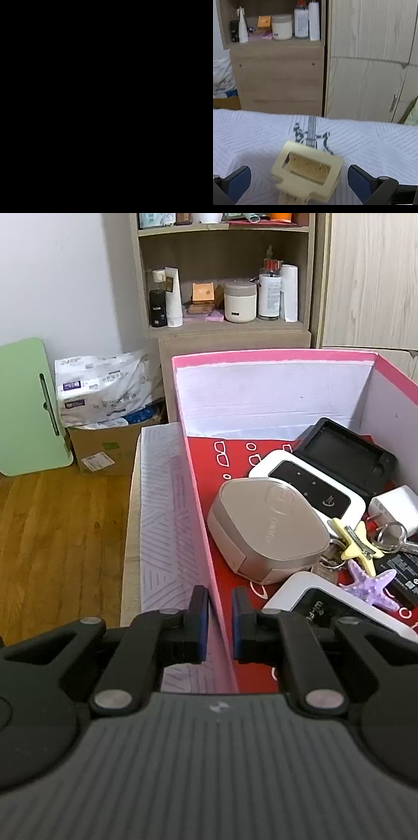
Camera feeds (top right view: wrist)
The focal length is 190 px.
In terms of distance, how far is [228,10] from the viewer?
32.92 inches

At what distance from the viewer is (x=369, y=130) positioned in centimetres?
22.2

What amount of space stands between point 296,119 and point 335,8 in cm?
65.4

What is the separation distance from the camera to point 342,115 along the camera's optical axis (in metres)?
1.04

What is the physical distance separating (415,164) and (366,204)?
142 millimetres

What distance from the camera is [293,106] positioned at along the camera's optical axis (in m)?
1.04

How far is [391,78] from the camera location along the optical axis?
90.9cm

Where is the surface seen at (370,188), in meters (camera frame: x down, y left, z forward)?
(0.046, -0.031, 0.094)

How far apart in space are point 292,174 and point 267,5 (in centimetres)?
110.5

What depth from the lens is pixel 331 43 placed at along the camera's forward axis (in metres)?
0.82

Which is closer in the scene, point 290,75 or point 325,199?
point 325,199

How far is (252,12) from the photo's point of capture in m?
1.03

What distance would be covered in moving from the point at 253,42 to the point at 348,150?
0.84 m

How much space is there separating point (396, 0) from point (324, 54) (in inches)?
16.78

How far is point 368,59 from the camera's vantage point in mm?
860

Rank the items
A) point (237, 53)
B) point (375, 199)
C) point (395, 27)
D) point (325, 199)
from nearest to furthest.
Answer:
1. point (375, 199)
2. point (325, 199)
3. point (395, 27)
4. point (237, 53)

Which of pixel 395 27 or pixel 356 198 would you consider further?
pixel 395 27

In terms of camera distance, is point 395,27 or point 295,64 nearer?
point 395,27

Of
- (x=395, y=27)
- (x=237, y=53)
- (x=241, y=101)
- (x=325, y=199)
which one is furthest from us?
(x=241, y=101)

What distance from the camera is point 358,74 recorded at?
903mm

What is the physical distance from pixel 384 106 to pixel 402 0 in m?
0.55

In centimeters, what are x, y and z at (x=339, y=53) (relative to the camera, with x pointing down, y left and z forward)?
(-21.8, -11.0, 84.6)

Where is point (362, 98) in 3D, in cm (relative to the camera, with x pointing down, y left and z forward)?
(-2.2, -24.3, 97.6)
